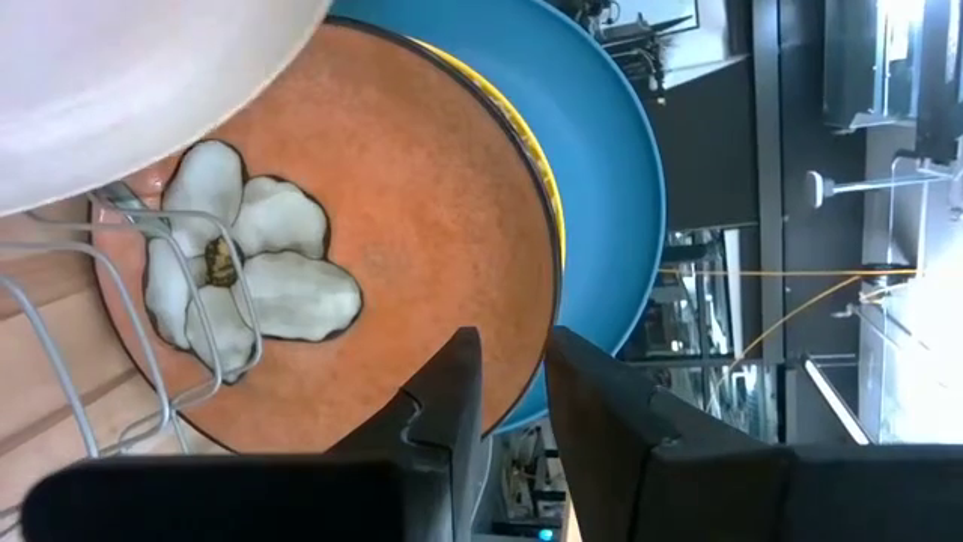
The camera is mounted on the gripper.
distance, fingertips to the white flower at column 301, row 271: 148 mm
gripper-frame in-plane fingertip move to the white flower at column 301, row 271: 93 mm left, 24 mm down
